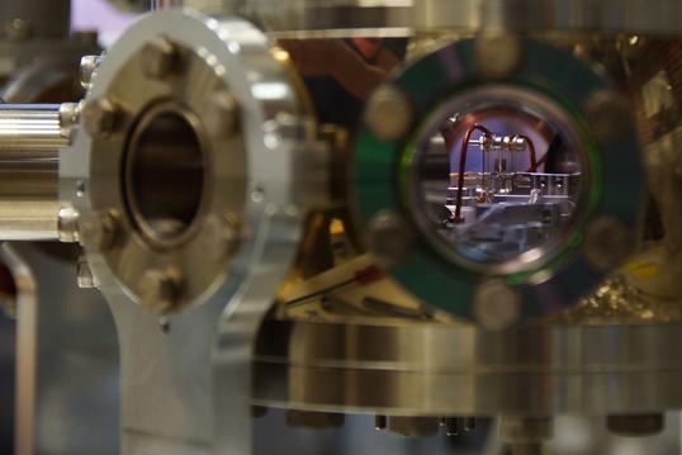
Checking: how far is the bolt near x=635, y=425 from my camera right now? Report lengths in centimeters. about 57.5 centimeters
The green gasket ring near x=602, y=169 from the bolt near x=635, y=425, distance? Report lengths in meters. about 0.070 meters
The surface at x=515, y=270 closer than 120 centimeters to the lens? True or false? true
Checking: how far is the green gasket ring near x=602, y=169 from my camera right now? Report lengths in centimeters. about 55.3 centimeters
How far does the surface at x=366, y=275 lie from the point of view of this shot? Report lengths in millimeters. about 572 millimeters
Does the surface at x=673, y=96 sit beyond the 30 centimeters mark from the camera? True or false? true
